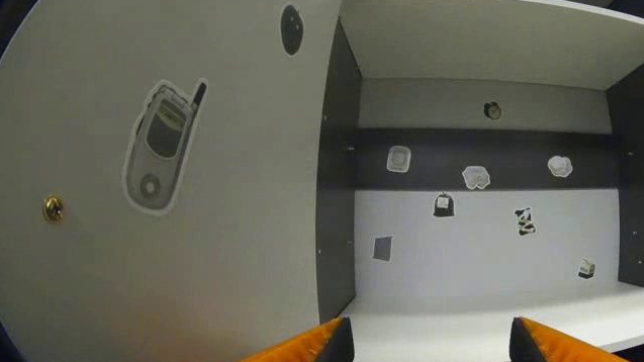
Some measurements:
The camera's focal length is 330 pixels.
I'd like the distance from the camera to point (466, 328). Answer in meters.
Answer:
0.323 m
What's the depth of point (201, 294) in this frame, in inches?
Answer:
5.1 in
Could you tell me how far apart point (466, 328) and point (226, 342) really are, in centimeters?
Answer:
30.6 cm
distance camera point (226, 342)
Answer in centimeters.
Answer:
13.7 cm
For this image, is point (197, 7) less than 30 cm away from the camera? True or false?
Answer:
True
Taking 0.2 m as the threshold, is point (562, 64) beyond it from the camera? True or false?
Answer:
True
